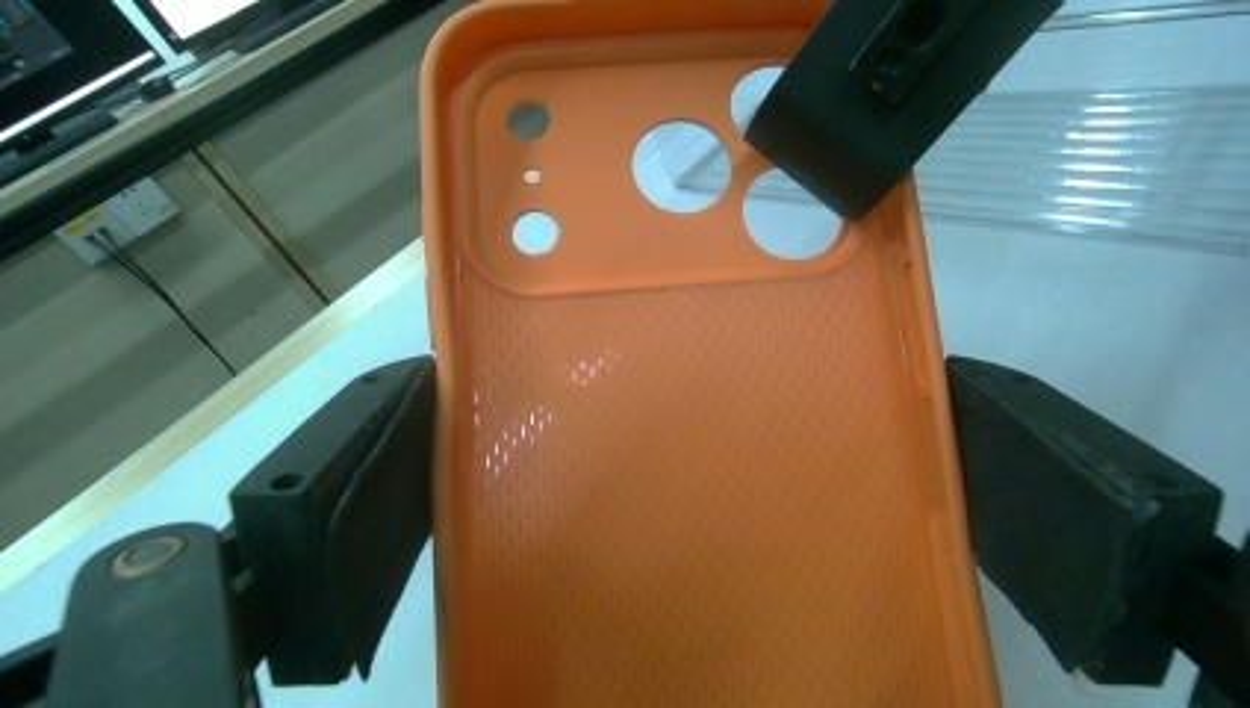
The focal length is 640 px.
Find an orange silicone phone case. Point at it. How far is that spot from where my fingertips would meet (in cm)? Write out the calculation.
Where the fingertips would meet: pixel (680, 397), depth ≈ 11.4 cm
Orange silicone phone case: pixel (700, 535), depth ≈ 8.8 cm
Ahead = object depth − fingertip depth = 8.8 − 11.4 = -2.6 cm
Right of the fingertips ≈ 0.1 cm
Down from the fingertips ≈ 1.7 cm
Distance = √(ahead² + right² + down²) = √((-2.6)² + 0.1² + 1.7²) = 3.1 cm
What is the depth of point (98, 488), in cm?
39.1
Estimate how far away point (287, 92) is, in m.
1.268
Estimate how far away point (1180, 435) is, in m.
0.157
